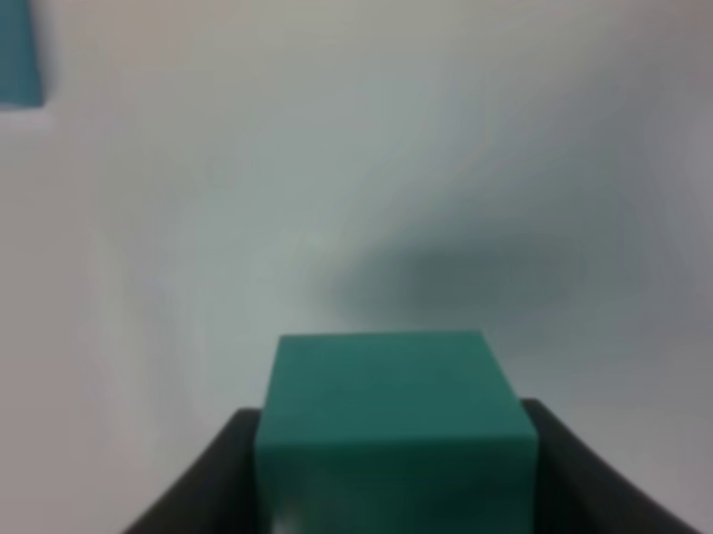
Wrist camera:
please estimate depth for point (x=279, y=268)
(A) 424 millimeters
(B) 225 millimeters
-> B
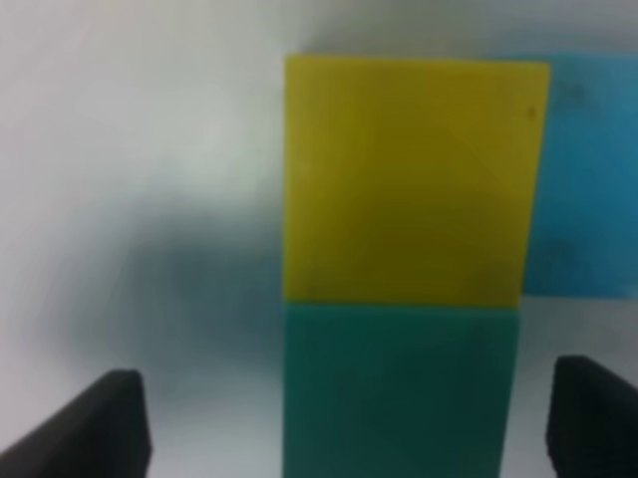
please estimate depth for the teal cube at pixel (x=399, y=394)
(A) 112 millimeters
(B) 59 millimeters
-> A
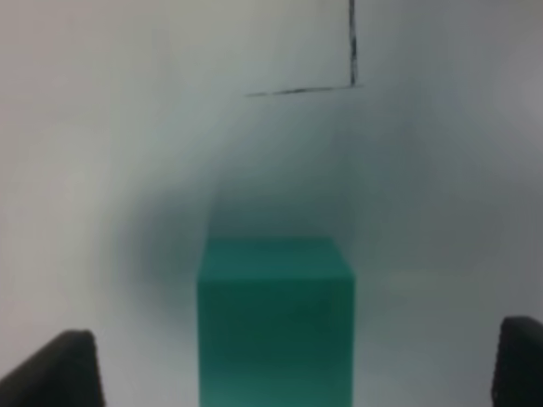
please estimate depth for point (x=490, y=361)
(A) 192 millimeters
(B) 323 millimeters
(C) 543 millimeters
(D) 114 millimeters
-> D
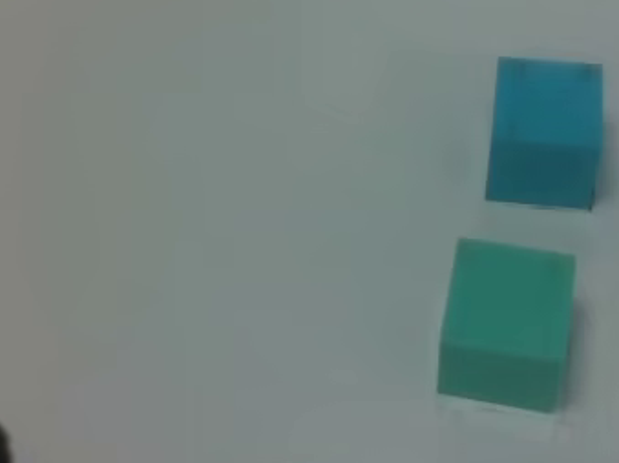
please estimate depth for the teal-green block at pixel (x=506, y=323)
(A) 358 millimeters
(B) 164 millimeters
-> A
